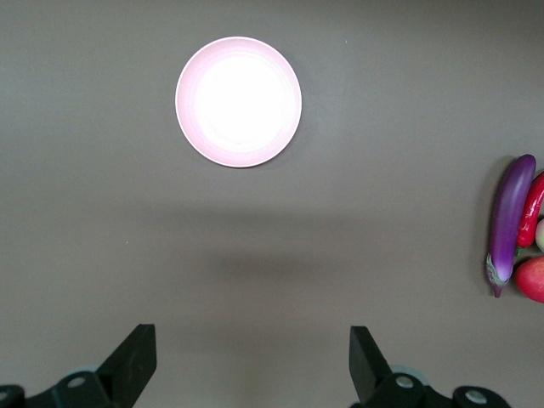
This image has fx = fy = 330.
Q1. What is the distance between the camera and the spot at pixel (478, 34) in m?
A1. 0.524

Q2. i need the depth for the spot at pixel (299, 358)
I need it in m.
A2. 0.612

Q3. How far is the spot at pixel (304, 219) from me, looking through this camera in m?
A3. 0.569

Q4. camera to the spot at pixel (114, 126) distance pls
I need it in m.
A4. 0.540

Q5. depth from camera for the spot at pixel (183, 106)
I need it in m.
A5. 0.518

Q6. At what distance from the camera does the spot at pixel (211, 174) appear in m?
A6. 0.555

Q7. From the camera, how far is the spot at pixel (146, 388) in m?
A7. 0.618

